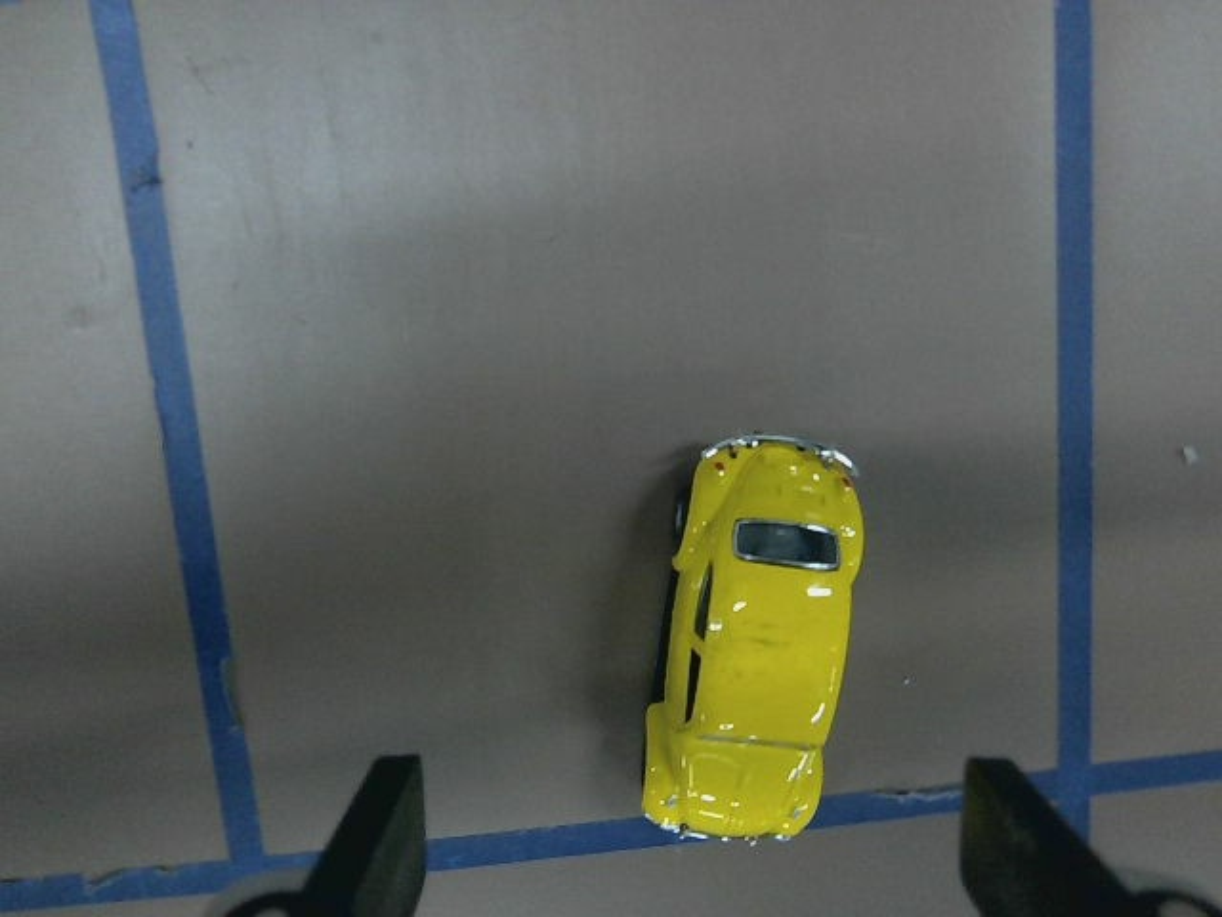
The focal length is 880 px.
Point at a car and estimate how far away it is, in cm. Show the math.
Pixel: (770, 533)
Endpoints: (662, 624), (846, 651)
Size in pixels = √((846 - 662)² + (651 - 624)²) = 186 px
True size ≈ 4.3 cm
Distance = focal length · true size / size in pixels = 880 · 4.3 / 186 = 20.3 cm
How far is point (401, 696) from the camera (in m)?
0.237
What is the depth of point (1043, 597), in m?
0.243
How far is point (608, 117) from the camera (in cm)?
21.6
